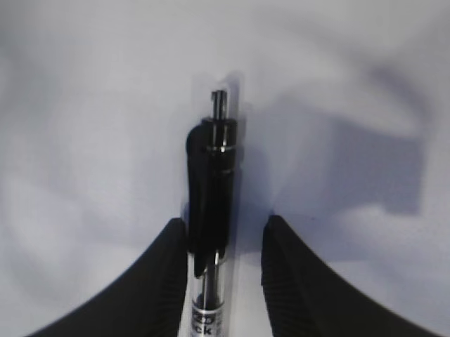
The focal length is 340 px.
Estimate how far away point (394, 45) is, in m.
0.099
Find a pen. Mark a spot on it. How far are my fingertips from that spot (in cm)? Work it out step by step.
Where the fingertips would meet: at (222, 227), depth ≈ 12.1 cm
Pen: at (211, 140), depth ≈ 10.4 cm
Ahead = object depth - fingertip depth = 10.4 - 12.1 = -1.7 cm
Right of the fingertips ≈ -0.3 cm
Down from the fingertips ≈ -3.0 cm
Distance = √(ahead² + right² + down²) = √((-1.7)² + (-0.3)² + (-3.0)²) = 3.5 cm
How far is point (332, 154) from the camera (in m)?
0.110
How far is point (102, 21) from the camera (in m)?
0.109
